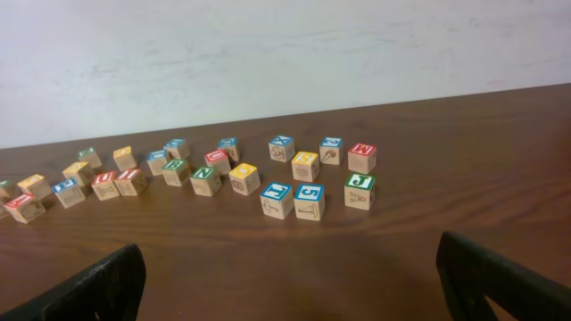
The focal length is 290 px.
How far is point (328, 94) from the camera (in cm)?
58.7
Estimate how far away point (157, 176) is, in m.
0.475
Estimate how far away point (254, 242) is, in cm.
32.5
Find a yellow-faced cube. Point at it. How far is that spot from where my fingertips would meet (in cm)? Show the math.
Where the fingertips would meet: at (281, 265), depth ≈ 9.5 cm
Yellow-faced cube: at (244, 177), depth ≈ 38.5 cm
Forward = object depth − fingertip depth = 38.5 − 9.5 = 29.0 cm
Right of the fingertips ≈ -5.0 cm
Down from the fingertips ≈ -1.0 cm
Distance = √(forward² + right² + down²) = √(29.0² + (-5.0)² + (-1.0)²) = 29.4 cm
